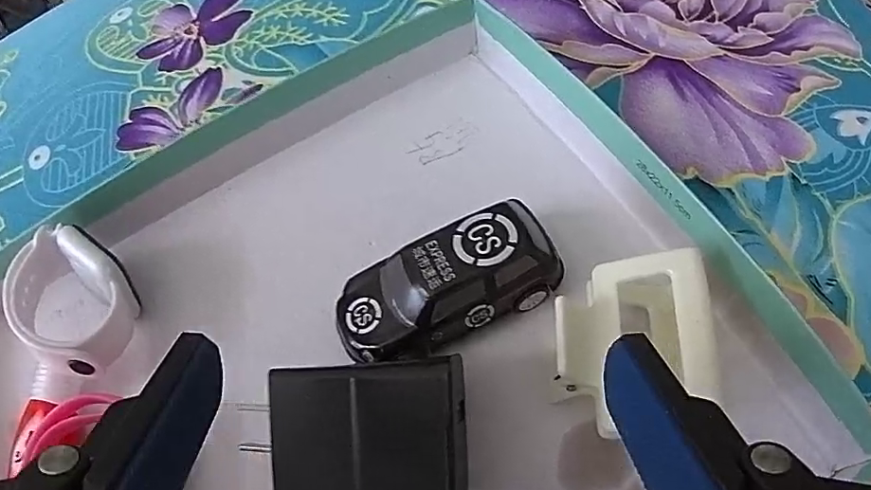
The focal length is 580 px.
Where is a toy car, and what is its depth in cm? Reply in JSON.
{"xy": [487, 264], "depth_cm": 16.6}
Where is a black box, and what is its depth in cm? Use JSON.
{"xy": [355, 436], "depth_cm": 14.3}
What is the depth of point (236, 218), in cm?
22.2
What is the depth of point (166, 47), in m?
0.287
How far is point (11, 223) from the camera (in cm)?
24.1
